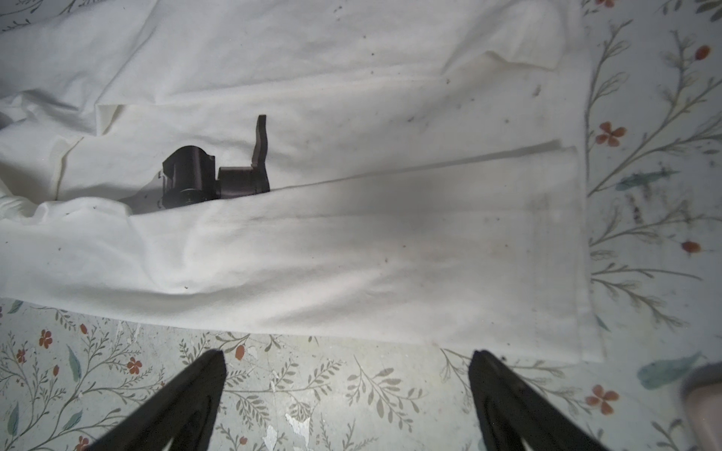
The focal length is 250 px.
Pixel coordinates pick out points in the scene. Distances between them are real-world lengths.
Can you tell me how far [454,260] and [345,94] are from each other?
127mm

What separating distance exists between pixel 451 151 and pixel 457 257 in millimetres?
63

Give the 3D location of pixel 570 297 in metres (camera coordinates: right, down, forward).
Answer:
(0.124, 0.041, 0.141)

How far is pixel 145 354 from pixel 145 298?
4.6 cm

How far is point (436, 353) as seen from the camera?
162 millimetres

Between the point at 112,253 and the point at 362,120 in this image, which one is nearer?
the point at 362,120

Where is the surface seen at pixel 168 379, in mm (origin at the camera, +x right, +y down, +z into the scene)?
(-146, 121, 205)

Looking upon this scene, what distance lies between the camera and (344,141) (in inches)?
6.94

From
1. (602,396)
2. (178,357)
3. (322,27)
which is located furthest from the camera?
(178,357)

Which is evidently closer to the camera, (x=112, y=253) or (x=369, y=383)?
(x=369, y=383)

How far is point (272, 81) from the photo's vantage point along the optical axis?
187mm

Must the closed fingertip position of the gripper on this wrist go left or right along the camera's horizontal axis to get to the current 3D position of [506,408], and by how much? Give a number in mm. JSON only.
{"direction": "right", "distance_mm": 48}

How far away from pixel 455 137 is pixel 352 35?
0.097 meters

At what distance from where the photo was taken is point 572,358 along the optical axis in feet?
0.454

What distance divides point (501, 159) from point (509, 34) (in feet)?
0.212

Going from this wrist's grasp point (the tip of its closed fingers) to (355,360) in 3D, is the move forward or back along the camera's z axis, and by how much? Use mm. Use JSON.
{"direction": "forward", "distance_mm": 78}

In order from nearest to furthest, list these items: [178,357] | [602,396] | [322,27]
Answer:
[602,396]
[322,27]
[178,357]

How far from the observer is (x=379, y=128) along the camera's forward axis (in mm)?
172

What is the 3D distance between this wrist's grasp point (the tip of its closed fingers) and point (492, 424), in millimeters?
51

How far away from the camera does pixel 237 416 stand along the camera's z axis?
19.0cm

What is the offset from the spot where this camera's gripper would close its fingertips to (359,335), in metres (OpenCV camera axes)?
(0.008, 0.022, 0.074)

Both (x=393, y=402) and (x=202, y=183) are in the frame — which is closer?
(x=393, y=402)

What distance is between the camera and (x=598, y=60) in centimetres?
14.8

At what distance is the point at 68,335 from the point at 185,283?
0.141 meters

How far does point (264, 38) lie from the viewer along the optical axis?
19.0 centimetres

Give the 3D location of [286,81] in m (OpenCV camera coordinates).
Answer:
(-0.045, -0.094, 0.185)

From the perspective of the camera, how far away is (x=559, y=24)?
0.140 m
